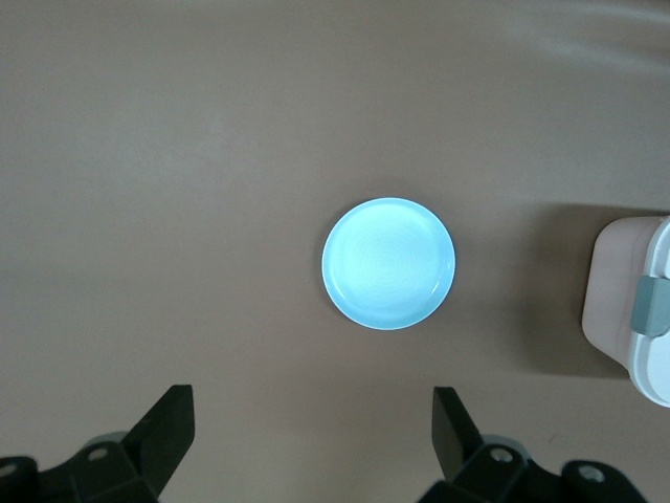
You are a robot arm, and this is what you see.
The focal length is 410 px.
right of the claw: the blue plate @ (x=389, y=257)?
Yes.
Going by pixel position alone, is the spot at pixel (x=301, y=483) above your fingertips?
No.
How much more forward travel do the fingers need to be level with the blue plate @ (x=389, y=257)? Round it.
0.42 m.
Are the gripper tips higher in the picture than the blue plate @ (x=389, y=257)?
No.
